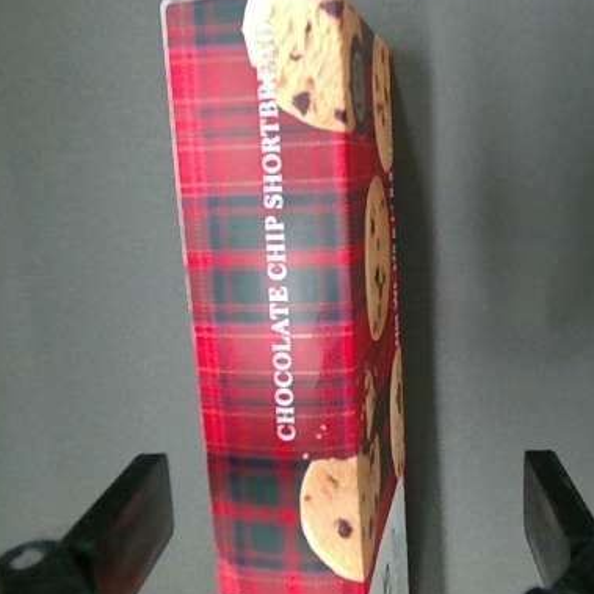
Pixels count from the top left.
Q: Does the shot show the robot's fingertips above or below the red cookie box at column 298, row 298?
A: The robot's fingertips appear below the red cookie box at column 298, row 298 in the shot.
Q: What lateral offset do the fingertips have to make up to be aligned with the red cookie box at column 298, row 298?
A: Lining my fingers up with the red cookie box at column 298, row 298 takes a sideways move of 0.8 centimeters to the left.
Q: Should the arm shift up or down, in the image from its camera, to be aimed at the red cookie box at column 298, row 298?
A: In the wrist camera frame, the gripper points at the red cookie box at column 298, row 298 by going up.
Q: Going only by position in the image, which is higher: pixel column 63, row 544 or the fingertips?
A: In the image, the fingertips appear higher than pixel column 63, row 544.
